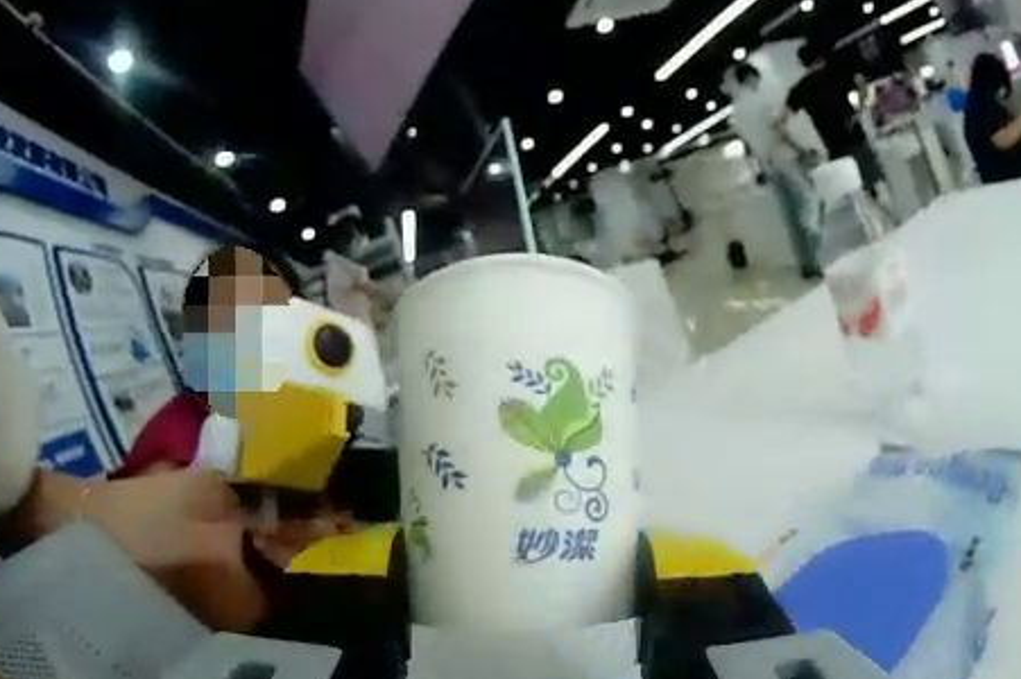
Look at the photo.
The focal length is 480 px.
Question: Of the white paper cup and the packet, which is a longer way from the camera? Reply in plain English.
Answer: The packet is further.

Question: Looking at the picture, what's the actual width of the white paper cup? Reply in plain English.
Answer: About 5.2 cm, judging by the image.

Question: How far apart, point to point, are the white paper cup at (515,440) and the bottle at (872,299)? Reply in plain English.
Answer: It's about 26.7 cm.

